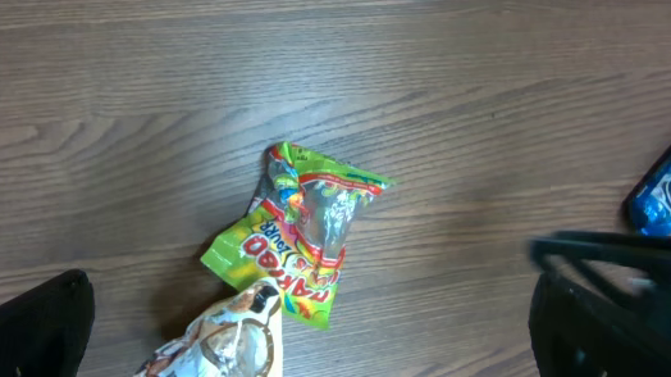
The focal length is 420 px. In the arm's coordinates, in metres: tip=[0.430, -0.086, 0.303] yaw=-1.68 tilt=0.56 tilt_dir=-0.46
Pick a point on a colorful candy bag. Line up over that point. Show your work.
Colorful candy bag: at (283, 244)
Where the gripper would land: (237, 202)
Offset right in the picture ≈ 0.039 m
Offset up in the picture ≈ -0.034 m
Picture right, in the arm's axes = (cos(yaw), sin(yaw)) = (cos(-1.68), sin(-1.68)) = (-0.109, -0.994)
Picture up, in the arm's axes = (-sin(yaw), cos(yaw)) = (0.994, -0.109)
Move = offset right × picture right + offset up × picture up = 0.039 × (-0.109, -0.994) + (-0.034) × (0.994, -0.109) = (-0.038, -0.035) m
New position = tip + move = (0.430, -0.086) + (-0.038, -0.035) = (0.392, -0.121) m
Length of the move = √((-0.038)² + (-0.035)²) = 0.052 m
Already lined up (within 0.02 m)? 0.052 ≥ 0.02, so no
